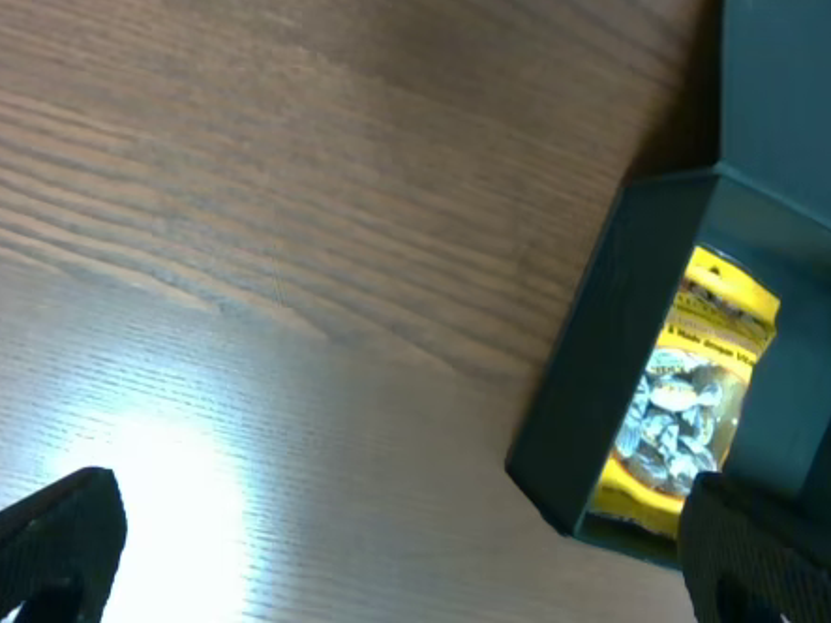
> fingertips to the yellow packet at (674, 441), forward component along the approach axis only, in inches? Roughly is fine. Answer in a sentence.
The approach depth from the fingertips to the yellow packet at (674, 441) is about 7 inches.
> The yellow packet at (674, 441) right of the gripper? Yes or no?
Yes.
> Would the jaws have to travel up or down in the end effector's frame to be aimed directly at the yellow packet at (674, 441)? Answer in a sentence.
For pointing at the yellow packet at (674, 441), the required vertical shift in the tool frame is down.
